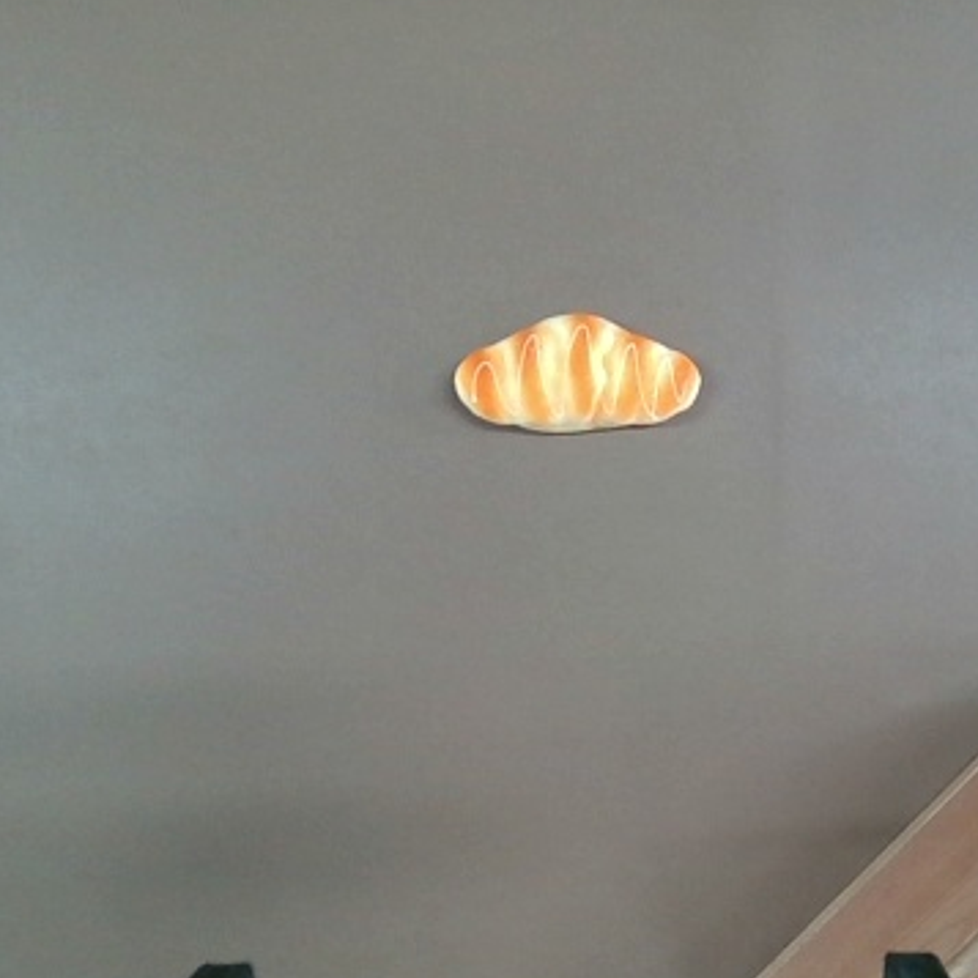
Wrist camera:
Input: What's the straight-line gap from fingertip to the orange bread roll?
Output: Approximately 44.5 cm.
